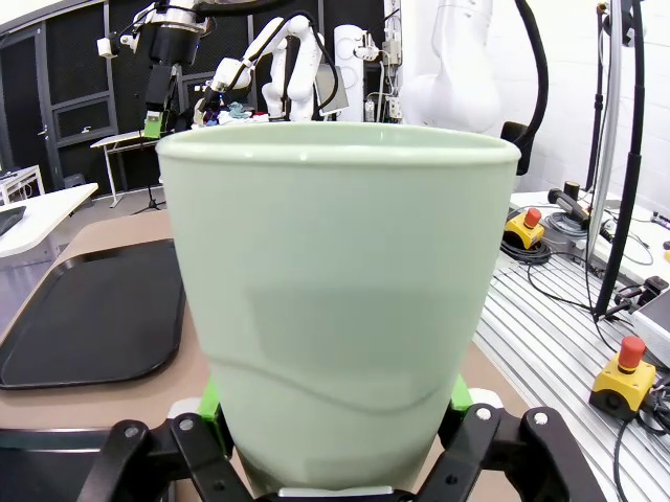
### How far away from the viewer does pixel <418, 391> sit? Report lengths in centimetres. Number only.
8.0

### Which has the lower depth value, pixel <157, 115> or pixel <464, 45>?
pixel <157, 115>

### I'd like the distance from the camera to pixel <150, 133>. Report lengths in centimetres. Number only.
47.1

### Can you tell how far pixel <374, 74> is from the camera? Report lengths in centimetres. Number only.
453.4

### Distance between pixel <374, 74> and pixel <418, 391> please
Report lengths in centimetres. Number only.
509.6

